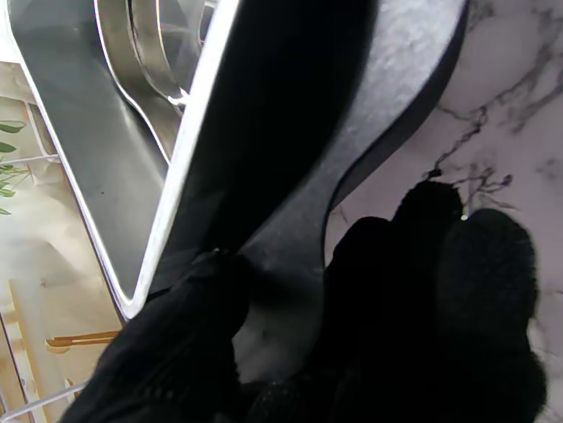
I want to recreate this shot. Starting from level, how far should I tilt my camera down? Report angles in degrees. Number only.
36
